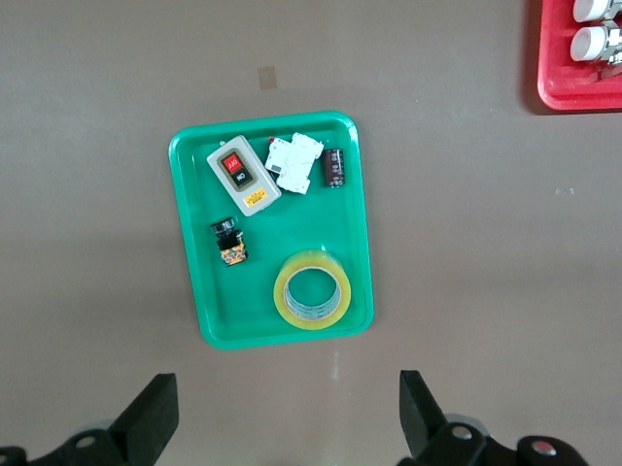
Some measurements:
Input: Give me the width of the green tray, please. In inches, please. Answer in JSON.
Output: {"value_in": 10.3}
